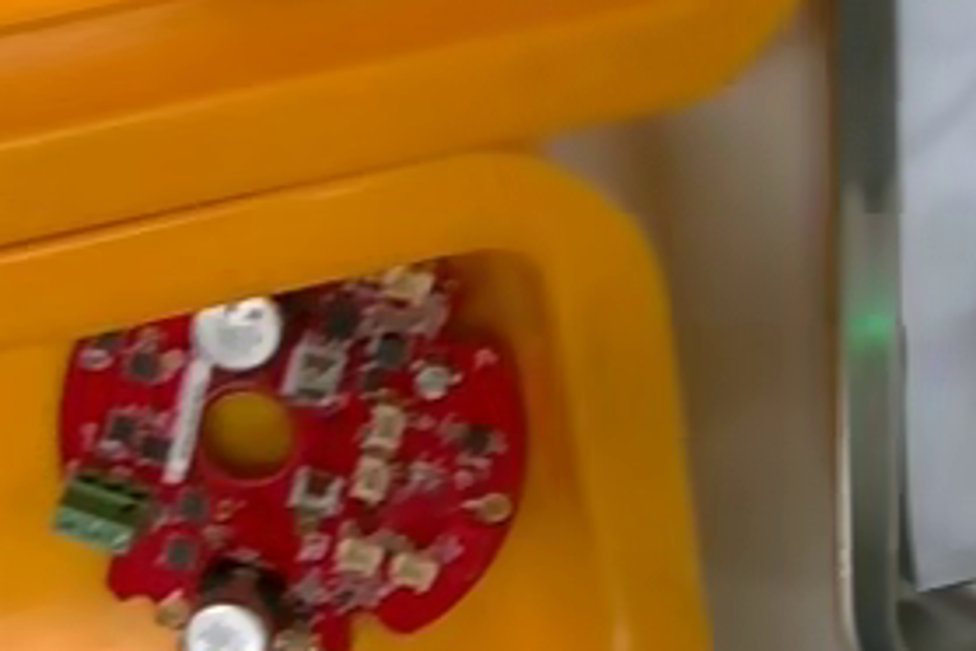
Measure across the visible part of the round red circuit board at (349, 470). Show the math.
True size ≈ 8.9 cm
Opposite edges: (66, 531), (521, 434)
Size in the image = √((521 - 66)² + (531 - 434)²) = 465 px
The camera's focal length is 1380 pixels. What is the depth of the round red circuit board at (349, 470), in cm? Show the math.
Distance from the camera = focal length × true size / size in the image = 1380 × 8.9 / 465 = 26.4 cm
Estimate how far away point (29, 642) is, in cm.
28.6
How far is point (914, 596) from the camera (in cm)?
29.1
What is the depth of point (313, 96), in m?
0.190
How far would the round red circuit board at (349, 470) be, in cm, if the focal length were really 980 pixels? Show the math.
Distance from the camera = focal length × true size / size in the image = 980 × 8.9 / 465 = 18.8 cm
